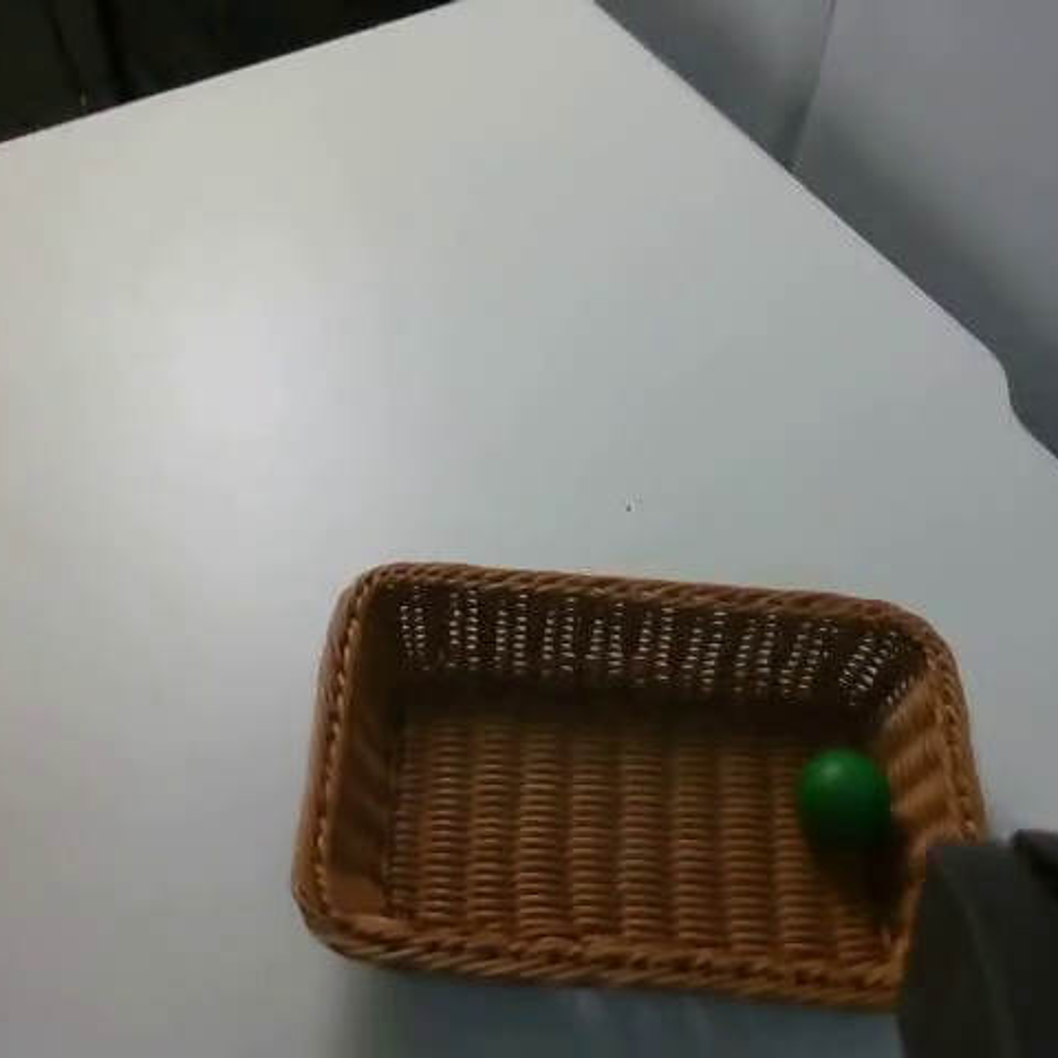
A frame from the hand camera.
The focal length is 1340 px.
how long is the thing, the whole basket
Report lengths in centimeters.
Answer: approx. 29.1 cm
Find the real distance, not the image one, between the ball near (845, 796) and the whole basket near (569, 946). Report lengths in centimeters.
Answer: approx. 15.7 cm
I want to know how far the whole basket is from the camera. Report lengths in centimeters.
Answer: approx. 55.0 cm
